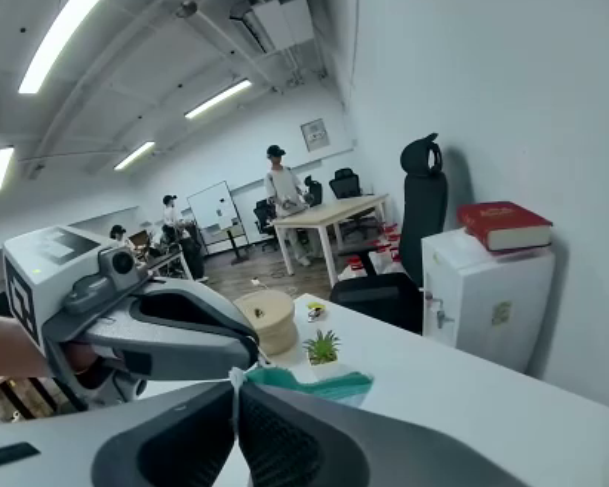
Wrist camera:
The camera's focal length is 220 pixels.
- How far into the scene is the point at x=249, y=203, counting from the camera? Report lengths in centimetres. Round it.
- 515 centimetres
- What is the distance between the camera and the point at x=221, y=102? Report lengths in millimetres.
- 4140 millimetres
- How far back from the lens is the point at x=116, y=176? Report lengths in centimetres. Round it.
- 455 centimetres
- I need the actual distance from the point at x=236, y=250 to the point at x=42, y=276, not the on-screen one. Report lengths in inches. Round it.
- 184 inches
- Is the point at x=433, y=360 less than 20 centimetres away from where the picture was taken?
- no
